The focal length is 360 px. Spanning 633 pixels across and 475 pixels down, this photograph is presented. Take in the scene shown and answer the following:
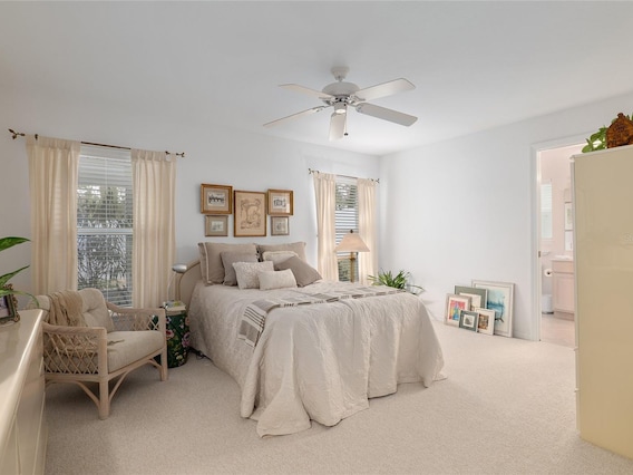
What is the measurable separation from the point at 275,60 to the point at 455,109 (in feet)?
7.15

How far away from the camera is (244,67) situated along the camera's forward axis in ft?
9.30

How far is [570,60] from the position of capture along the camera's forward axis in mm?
2865

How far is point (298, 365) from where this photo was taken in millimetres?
2427

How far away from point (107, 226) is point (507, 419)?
3924mm

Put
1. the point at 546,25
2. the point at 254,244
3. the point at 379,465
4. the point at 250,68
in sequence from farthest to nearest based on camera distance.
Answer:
the point at 254,244 → the point at 250,68 → the point at 546,25 → the point at 379,465

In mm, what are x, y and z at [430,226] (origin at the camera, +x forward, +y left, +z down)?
(5465, -1734, -161)

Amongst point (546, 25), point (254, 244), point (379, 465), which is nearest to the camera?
point (379, 465)

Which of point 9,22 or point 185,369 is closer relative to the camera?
point 9,22

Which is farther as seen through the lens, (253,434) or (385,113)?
(385,113)

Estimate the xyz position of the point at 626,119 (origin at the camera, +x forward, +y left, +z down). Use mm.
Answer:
(2122, -1806, -685)

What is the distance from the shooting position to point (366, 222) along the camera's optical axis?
5910 millimetres

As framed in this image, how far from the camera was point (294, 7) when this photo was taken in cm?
211

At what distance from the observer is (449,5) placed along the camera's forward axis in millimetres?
2132

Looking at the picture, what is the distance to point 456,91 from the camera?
3.42m

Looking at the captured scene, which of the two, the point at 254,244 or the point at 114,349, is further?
the point at 254,244

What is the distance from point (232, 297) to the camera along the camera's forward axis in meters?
3.27

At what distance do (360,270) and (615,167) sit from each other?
386 cm

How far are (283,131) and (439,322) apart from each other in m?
3.48

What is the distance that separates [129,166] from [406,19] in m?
3.05

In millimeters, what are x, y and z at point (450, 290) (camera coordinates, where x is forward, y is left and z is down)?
(5200, -1937, 766)

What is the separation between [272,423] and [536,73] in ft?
11.3

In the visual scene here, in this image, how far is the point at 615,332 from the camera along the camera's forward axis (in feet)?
6.98
